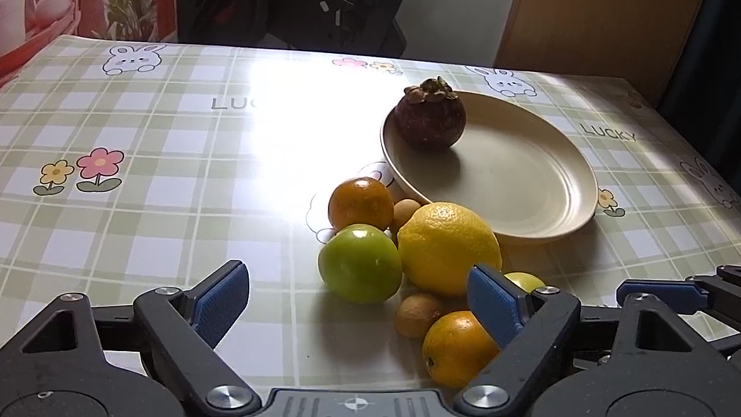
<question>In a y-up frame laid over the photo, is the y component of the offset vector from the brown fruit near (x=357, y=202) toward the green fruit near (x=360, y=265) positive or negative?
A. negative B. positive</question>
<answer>A</answer>
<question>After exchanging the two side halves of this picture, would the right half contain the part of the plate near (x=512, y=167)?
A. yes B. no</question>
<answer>B</answer>
